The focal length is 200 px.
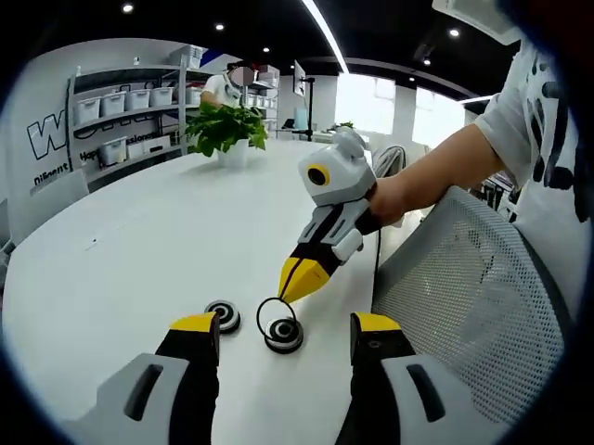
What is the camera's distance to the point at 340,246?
0.18 meters

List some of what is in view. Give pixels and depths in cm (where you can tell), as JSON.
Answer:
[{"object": "wheel", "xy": [283, 336], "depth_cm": 18.2}, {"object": "ring", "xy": [261, 307]}]

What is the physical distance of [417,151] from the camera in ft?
14.27

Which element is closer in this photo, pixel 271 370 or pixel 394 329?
pixel 394 329

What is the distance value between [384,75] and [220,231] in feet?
19.40

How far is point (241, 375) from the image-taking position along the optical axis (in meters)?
0.15

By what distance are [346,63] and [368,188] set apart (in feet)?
19.07

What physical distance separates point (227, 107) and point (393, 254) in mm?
814

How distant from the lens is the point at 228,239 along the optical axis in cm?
35.8

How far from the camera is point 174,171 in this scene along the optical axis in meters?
0.79

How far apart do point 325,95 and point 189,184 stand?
5555 millimetres

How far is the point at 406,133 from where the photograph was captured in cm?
431.0

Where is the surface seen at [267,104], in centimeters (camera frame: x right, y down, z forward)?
(-56.8, -270.6, 375.8)

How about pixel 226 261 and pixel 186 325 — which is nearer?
pixel 186 325

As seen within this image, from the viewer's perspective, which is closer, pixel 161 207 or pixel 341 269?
pixel 341 269

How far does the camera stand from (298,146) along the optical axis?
1.46m

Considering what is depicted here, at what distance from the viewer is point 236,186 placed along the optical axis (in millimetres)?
606

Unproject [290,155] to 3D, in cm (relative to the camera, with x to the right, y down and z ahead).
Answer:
(-1.9, -40.8, 109.0)
